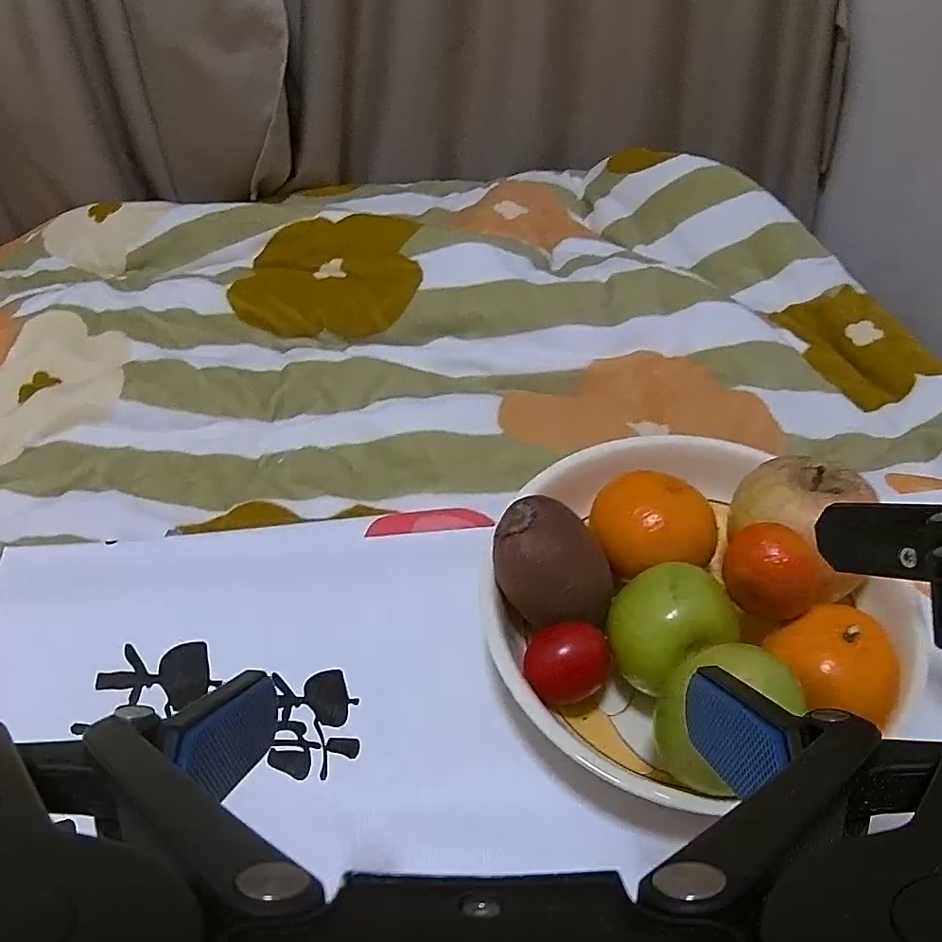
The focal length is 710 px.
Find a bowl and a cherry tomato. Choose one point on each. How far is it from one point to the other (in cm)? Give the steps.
Bowl: pixel (609, 730), depth ~ 27.0 cm
Cherry tomato: pixel (566, 662), depth ~ 25.9 cm
Gap in the image plane ~ 3.6 cm
Depth gap = 27.0 - 25.9 = 1.1 cm
Straight-line distance = sqrt(gap in the image plane**2 + depth gap**2) = sqrt(3.6**2 + 1.1**2) = 3.8 cm
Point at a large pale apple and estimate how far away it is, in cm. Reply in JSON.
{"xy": [787, 491], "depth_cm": 28.1}
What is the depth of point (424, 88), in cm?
107.7
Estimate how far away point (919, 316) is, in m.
1.03
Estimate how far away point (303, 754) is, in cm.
26.8
